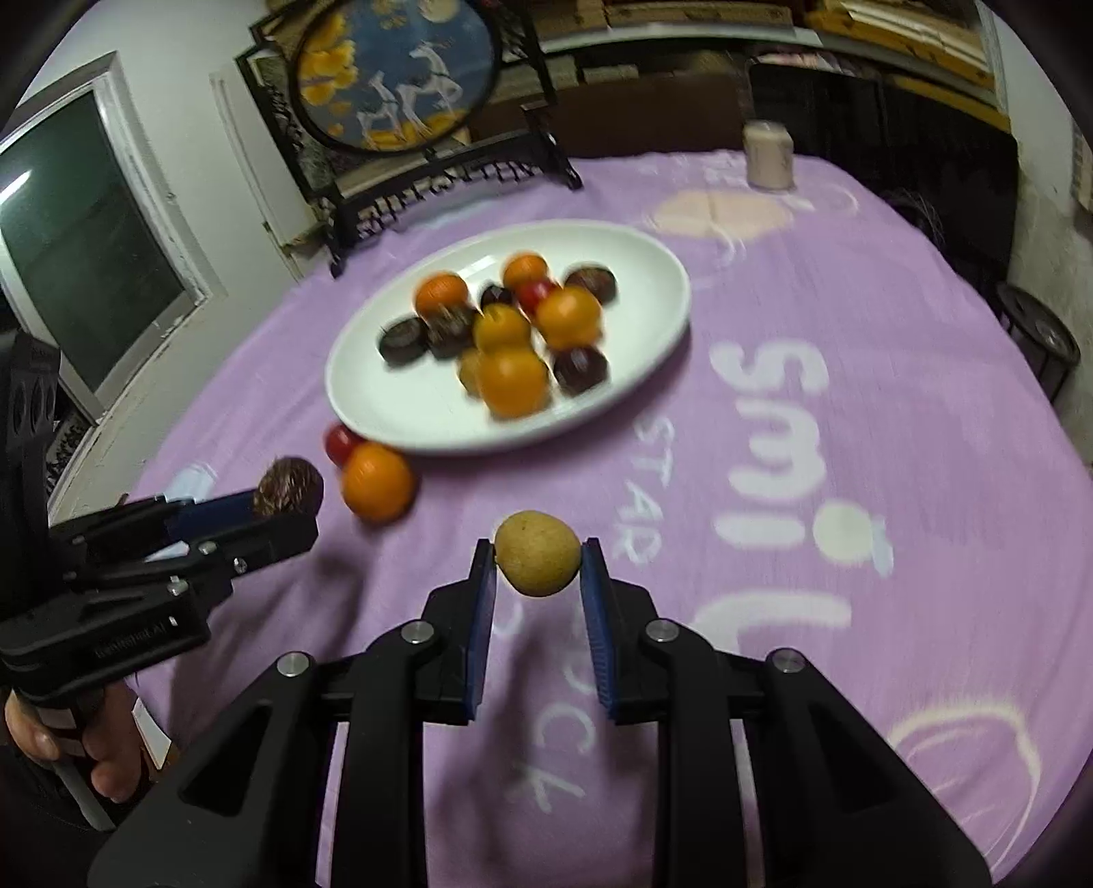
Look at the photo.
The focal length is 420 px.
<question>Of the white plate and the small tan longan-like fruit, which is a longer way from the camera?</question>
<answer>the white plate</answer>
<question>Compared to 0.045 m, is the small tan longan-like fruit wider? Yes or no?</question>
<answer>no</answer>
